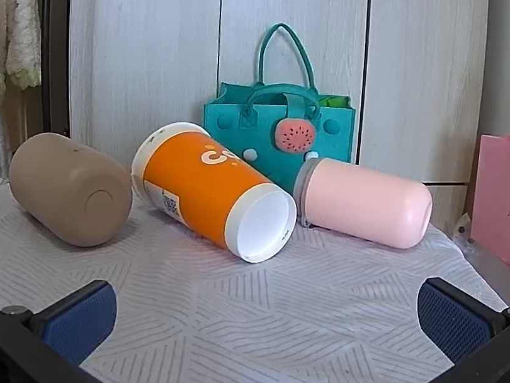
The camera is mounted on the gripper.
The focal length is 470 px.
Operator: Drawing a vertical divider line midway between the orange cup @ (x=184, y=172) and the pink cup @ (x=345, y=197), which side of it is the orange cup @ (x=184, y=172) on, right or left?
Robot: left
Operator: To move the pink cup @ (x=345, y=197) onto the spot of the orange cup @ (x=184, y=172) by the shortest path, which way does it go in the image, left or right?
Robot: left
